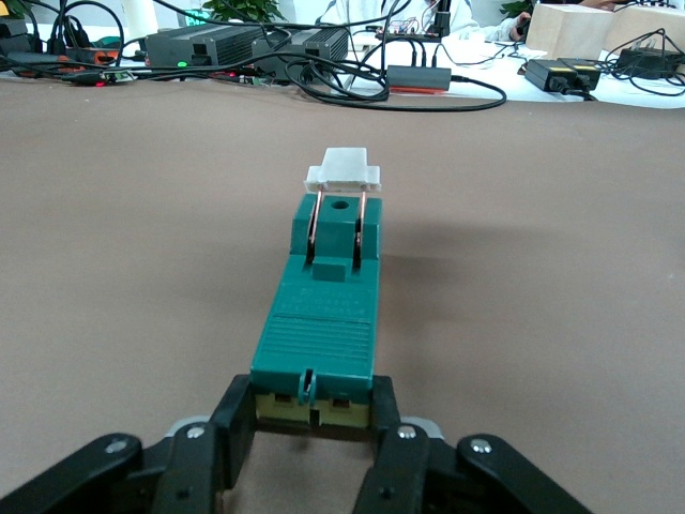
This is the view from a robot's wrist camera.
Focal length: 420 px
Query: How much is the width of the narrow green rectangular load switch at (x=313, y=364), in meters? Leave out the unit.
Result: 0.043
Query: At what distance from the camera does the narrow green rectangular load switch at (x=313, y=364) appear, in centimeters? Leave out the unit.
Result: 14.5
